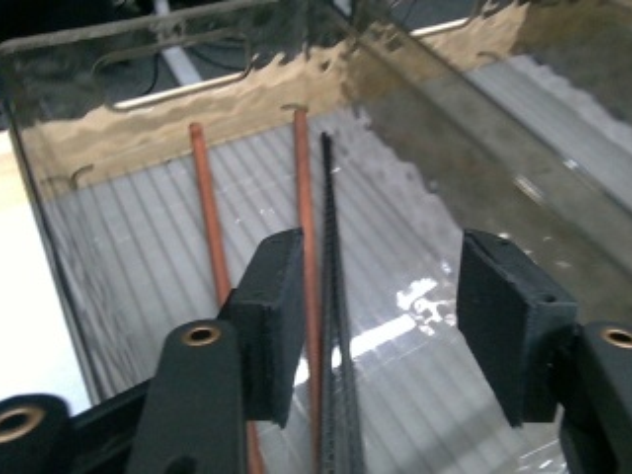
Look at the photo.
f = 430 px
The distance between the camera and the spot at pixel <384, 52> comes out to 23.9 cm.
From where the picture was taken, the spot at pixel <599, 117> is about 29.4 cm away.
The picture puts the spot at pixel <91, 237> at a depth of 22.5 cm.
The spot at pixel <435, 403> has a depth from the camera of 17.9 cm.
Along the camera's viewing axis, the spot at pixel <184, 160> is 26.0 cm out.
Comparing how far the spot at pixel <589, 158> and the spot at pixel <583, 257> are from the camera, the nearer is the spot at pixel <583, 257>.
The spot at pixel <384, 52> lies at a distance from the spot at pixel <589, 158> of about 16.0 cm.
